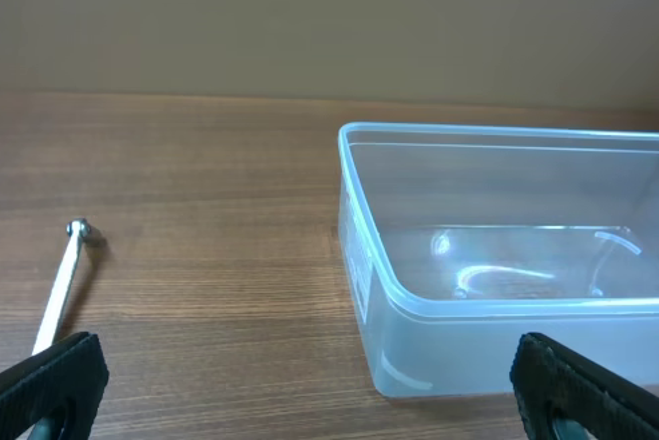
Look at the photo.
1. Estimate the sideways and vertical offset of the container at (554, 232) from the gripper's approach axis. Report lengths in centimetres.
right by 22.6 and down by 13.2
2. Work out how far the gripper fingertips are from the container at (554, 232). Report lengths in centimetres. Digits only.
38.3
